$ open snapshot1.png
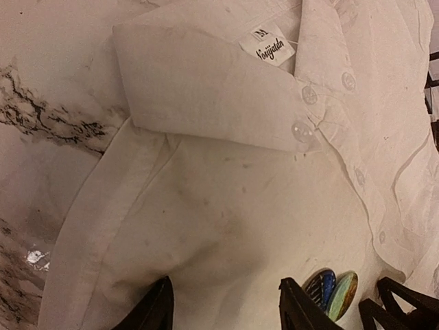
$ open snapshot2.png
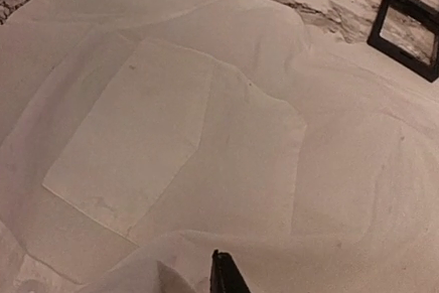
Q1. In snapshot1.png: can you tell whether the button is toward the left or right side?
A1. right

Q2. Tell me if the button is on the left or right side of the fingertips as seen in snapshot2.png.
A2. left

